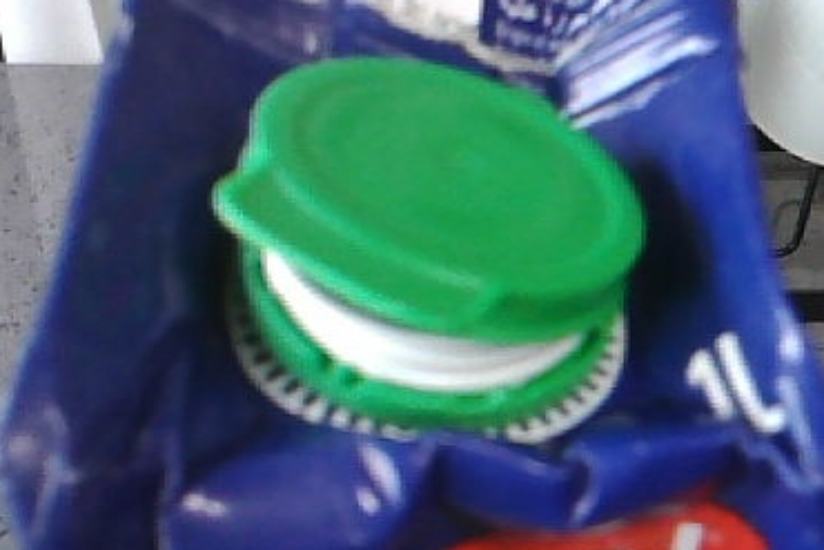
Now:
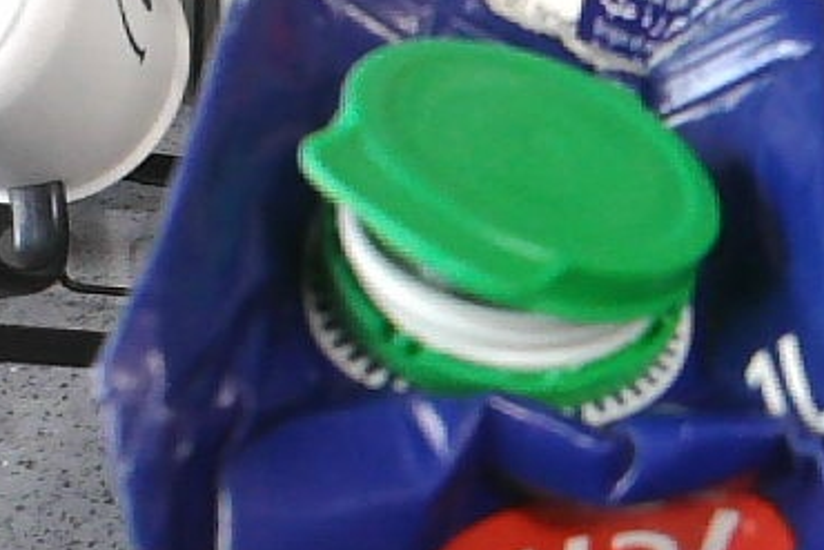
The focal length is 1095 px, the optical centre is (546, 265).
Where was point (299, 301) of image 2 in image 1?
moved
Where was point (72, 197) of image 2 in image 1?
hidden
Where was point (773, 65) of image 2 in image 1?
moved
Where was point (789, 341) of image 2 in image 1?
moved
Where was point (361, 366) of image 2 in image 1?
moved
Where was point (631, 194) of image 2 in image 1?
moved
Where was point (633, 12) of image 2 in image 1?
moved
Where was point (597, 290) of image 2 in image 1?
moved
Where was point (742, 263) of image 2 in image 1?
moved
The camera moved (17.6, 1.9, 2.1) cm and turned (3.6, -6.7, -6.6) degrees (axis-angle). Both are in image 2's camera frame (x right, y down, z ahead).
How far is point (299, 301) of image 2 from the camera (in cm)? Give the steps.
In image 1: it moved, so can't triangulate
Estimated depth ~ 8.2 cm
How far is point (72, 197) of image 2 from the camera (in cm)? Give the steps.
In image 1: hidden, so can't triangulate
Estimated depth ~ 31.6 cm
